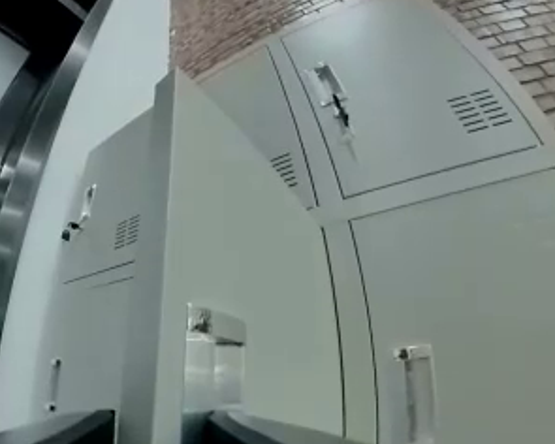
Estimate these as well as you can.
<question>Relative to the camera, is pixel [21, 320] nearer than pixel [426, 234]? Yes or no?</question>
<answer>no</answer>
<question>Can you tell if pixel [87, 335] is closer to the camera than pixel [98, 428]? Yes or no?</question>
<answer>no</answer>
<question>What depth does the camera see pixel [360, 187] at? Report lengths in centimeters.</question>
<answer>about 36.8cm</answer>
<question>Is pixel [253, 38] more in the foreground than pixel [125, 162]? Yes or no?</question>
<answer>no</answer>
<question>Using depth, how far is pixel [87, 335] from pixel [253, 38]? Report lengths in centimeters.</question>
<answer>about 160.3cm</answer>
<question>Using depth, how far is pixel [426, 234] from pixel [98, 428]? Report lengths in centimeters.</question>
<answer>about 33.4cm</answer>
